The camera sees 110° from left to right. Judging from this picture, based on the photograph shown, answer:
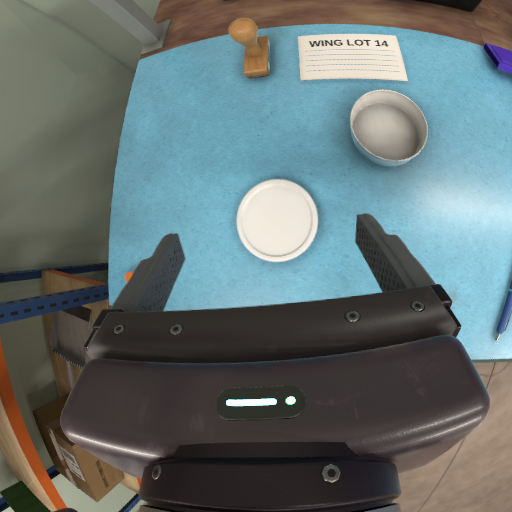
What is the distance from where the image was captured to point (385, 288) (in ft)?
0.380

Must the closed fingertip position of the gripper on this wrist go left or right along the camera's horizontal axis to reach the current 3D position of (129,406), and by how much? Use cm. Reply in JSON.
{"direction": "left", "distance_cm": 3.7}

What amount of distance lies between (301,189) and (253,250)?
0.264 feet

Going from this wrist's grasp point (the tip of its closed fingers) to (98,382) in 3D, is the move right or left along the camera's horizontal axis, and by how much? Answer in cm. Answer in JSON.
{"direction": "left", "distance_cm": 4.9}

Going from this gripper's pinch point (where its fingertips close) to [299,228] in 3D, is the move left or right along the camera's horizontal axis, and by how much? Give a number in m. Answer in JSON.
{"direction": "right", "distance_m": 0.037}

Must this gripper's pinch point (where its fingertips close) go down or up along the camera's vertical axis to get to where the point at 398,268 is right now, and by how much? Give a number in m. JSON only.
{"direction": "down", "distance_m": 0.017}

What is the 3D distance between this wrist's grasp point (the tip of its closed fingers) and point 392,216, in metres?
0.156

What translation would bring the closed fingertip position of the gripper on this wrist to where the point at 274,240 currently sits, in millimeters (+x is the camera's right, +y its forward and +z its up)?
(12, 110, 4)

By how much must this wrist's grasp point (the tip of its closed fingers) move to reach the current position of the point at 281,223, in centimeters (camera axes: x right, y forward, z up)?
(1.9, 10.7, 2.1)

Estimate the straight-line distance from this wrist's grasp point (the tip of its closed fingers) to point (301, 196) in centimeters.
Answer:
11.8

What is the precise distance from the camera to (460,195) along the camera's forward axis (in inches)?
8.61

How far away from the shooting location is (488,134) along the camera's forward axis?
200mm

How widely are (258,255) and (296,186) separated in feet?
0.267

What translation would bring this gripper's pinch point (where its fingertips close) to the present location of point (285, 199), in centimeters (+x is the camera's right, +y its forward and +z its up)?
(2.3, 10.5, 4.6)

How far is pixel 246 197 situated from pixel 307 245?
0.269ft

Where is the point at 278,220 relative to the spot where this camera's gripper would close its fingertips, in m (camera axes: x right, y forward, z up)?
(0.016, 0.108, 0.025)

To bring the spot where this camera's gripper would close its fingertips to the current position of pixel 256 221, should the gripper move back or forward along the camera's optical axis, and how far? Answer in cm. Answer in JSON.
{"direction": "forward", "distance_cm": 11.5}

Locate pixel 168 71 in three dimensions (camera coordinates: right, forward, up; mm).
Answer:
(-130, 314, 273)

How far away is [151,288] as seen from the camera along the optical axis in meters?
0.121

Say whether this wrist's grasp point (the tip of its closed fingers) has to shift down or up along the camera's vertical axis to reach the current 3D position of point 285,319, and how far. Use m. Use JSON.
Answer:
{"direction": "down", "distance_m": 0.029}
